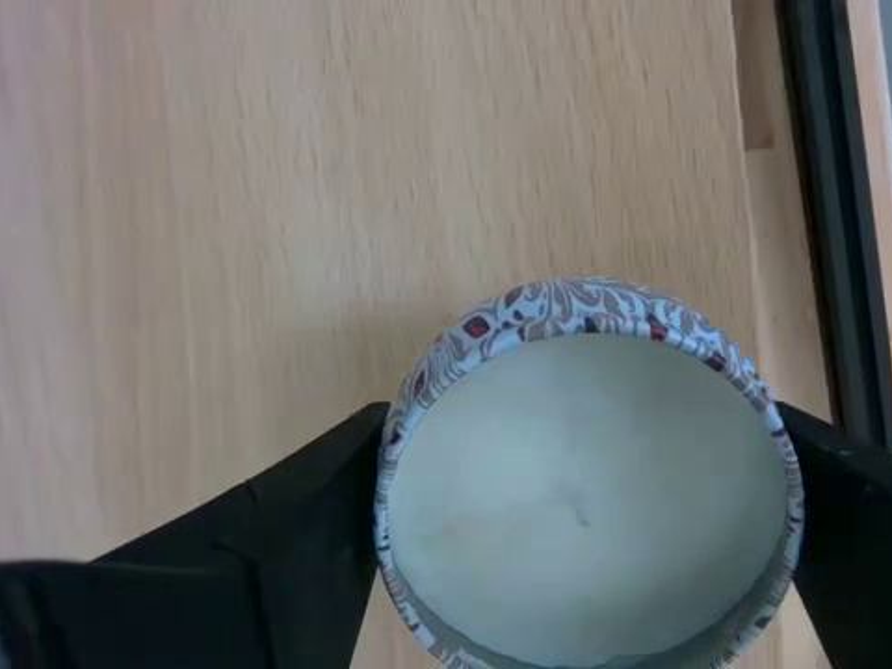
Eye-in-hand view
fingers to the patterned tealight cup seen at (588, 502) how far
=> I'd put it at 1.9cm.
